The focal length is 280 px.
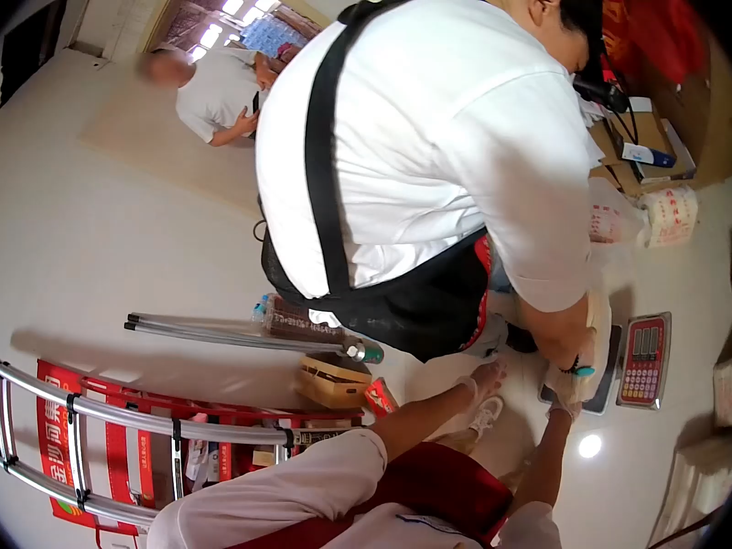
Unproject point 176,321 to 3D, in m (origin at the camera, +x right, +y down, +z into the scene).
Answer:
(-1.005, 0.246, 1.234)

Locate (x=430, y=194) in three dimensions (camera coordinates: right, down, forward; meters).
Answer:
(0.058, -0.072, 0.243)

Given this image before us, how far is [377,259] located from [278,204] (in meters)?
0.139

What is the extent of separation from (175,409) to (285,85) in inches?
53.23

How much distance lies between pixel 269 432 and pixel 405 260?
85.6 cm

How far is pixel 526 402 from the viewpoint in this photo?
36.36 inches

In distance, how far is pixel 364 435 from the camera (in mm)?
284

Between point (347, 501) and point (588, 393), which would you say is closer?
point (347, 501)

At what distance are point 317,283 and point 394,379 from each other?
3.977 ft

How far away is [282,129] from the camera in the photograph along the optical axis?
0.746 feet

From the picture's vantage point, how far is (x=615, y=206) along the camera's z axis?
0.597 meters

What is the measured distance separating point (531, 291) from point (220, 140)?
1.558 meters

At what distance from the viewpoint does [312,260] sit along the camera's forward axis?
0.344m

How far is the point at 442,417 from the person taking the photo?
0.396m

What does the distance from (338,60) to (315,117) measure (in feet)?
0.171

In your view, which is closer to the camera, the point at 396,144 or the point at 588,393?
the point at 396,144

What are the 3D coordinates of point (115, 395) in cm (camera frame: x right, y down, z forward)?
(-101.6, 49.2, 71.8)

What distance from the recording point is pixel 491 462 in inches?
32.06

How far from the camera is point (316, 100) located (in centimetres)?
19.0

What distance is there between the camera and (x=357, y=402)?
1453 mm
